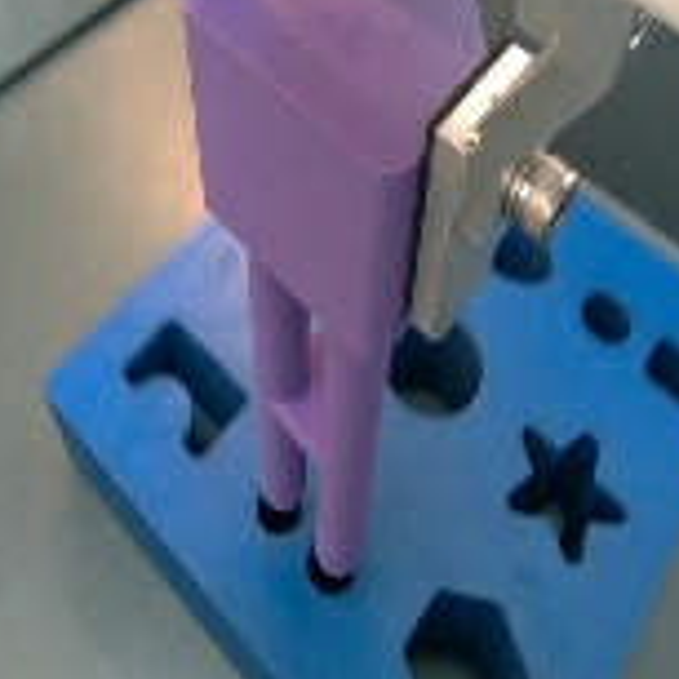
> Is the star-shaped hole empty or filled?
Empty
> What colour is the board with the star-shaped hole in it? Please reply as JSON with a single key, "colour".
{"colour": "blue"}
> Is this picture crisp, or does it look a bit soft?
It looks soft and somewhat blurry, with little fine detail.
> how much farther is point (113, 277) compared to point (494, 161)
by 27.3 centimetres
